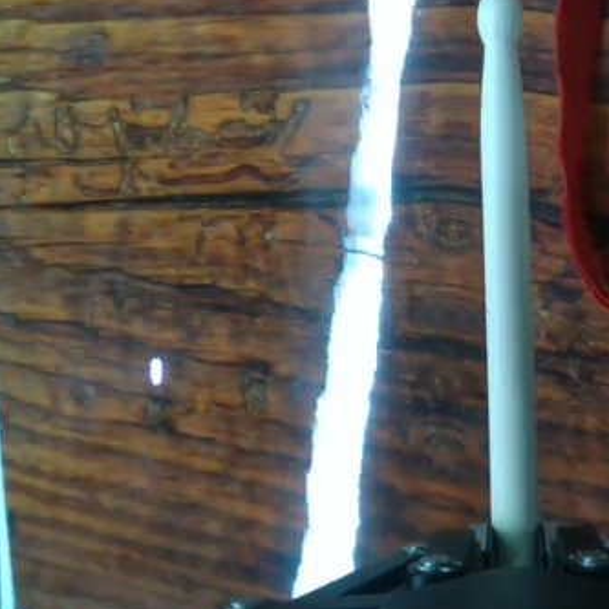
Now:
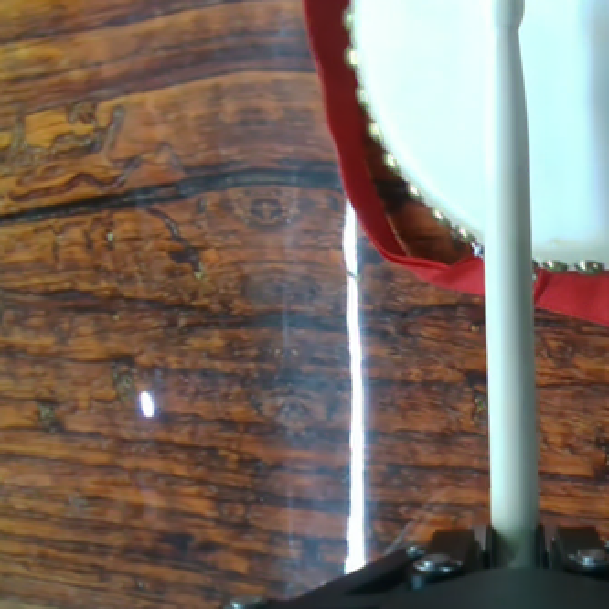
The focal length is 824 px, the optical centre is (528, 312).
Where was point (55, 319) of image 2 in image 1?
[186, 314]
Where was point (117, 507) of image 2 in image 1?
[221, 519]
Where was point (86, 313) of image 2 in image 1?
[224, 313]
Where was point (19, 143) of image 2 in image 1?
[178, 124]
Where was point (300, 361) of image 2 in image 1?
[461, 393]
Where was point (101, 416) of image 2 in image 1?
[220, 422]
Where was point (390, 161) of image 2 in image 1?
out of view
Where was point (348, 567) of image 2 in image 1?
out of view
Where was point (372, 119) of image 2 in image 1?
out of view
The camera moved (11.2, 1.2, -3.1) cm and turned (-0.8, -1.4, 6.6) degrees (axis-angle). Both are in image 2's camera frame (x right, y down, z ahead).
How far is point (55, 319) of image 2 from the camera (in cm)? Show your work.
In image 1: (186, 314)
Lens distortion: small
Without the rotation = (186, 314) rotated by (0.8, 1.4, -6.6) degrees = (211, 340)
Parallax in x = 211 - 55 = 156 px
Pixels from centre = 211 - 528 = -317 px
Depth = (focal length * move right - pixels from centre * move ahead) / parallax = (824 * 11.2 - (-317) * (-3.1)) / 156 = (9228.8 - 982.7) / 156 = 8246.1 / 156 = 52.9 cm
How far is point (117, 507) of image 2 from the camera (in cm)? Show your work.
In image 1: (221, 519)
Lens distortion: small
Without the rotation = (221, 519) rotated by (0.8, 1.4, -6.6) degrees = (270, 537)
Parallax in x = 270 - 117 = 153 px
Pixels from centre = 270 - 528 = -258 px
Depth = (focal length * move right - pixels from centre * move ahead) / parallax = (824 * 11.2 - (-258) * (-3.1)) / 153 = (9228.8 - 799.8) / 153 = 8429 / 153 = 55.1 cm
